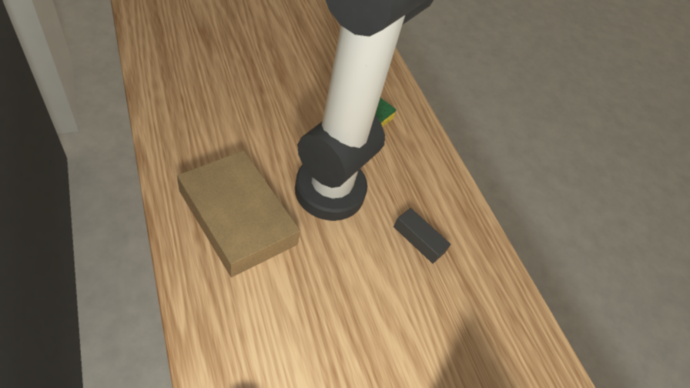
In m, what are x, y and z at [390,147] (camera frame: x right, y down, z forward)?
(0.091, -0.094, 1.032)

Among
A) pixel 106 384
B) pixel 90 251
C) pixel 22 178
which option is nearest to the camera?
pixel 22 178

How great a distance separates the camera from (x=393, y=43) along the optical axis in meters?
0.645

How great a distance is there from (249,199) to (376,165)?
0.273 meters

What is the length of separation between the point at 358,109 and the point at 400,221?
0.253 m

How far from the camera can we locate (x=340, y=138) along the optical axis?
2.520 feet

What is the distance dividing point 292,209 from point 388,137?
27.3cm

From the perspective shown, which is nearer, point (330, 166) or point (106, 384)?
point (330, 166)

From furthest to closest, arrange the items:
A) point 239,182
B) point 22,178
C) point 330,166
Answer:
point 22,178
point 239,182
point 330,166

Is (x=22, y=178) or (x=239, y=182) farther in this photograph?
(x=22, y=178)

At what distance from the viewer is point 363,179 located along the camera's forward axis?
3.035ft

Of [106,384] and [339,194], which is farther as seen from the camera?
[106,384]

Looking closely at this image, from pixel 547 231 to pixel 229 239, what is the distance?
1528mm

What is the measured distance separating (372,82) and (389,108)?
0.380 m

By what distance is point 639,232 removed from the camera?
205.4 cm

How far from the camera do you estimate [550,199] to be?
207.8cm

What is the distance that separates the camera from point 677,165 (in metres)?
2.335

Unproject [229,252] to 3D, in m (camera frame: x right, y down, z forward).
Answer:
(-0.176, 0.089, 0.782)

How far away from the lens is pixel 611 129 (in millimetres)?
2405

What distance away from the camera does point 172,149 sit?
36.76 inches

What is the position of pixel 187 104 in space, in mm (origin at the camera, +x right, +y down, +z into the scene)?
(-310, -177, 1005)

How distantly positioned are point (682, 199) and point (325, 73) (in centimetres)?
187.8

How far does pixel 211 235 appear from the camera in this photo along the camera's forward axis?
807mm
